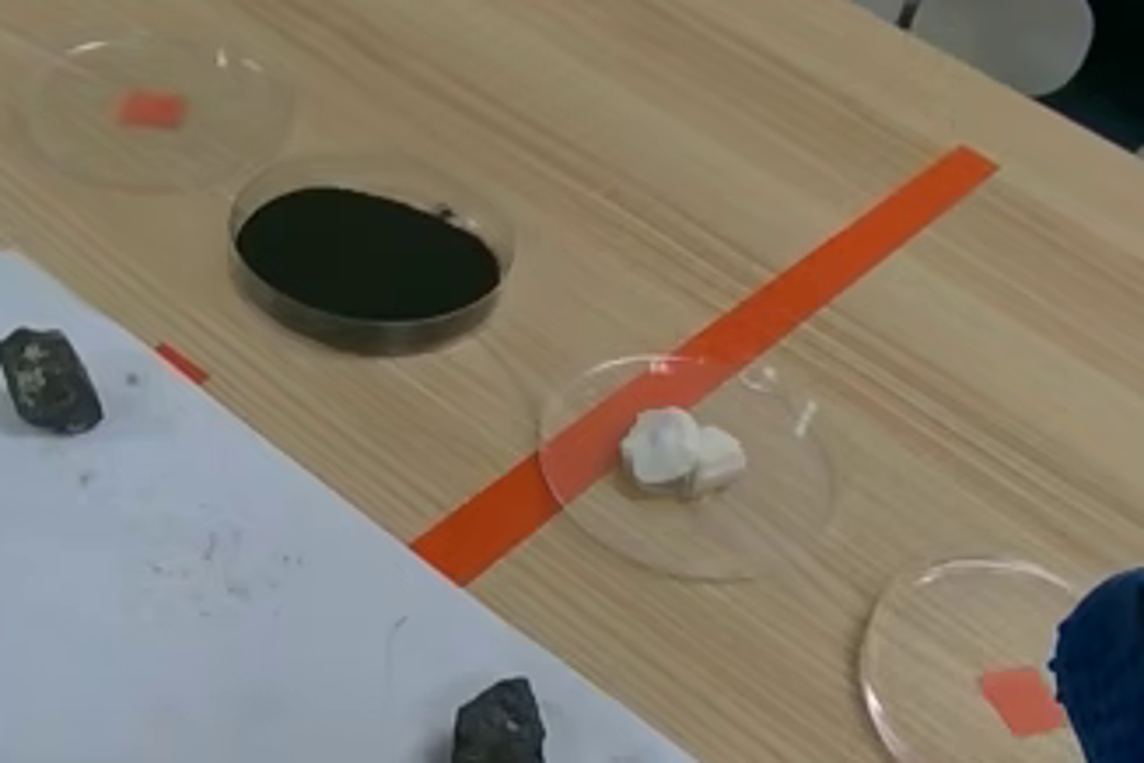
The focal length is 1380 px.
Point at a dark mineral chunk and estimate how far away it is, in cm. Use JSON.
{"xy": [498, 729], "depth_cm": 31.0}
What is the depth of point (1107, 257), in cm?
51.6
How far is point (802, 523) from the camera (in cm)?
39.5
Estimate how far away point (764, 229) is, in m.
0.48
